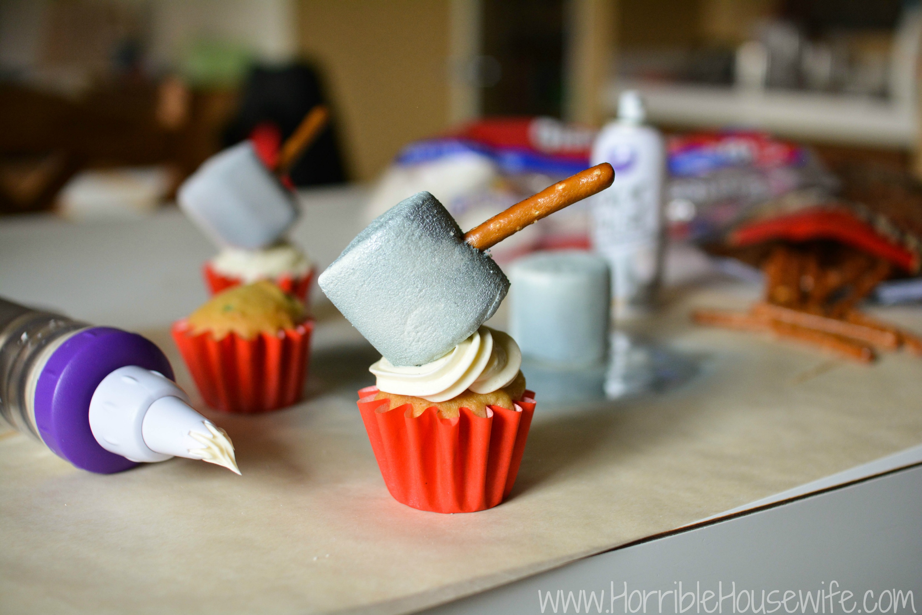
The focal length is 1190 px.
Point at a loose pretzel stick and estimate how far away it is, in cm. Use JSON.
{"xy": [785, 332], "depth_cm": 40.7}
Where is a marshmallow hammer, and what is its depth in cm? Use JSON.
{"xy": [433, 270], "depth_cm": 26.1}
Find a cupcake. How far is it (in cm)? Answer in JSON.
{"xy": [451, 424], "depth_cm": 26.8}
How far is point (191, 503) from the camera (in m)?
0.285
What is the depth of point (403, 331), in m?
0.266
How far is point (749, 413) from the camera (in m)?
0.342
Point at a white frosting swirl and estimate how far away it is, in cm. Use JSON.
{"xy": [455, 369], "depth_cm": 26.9}
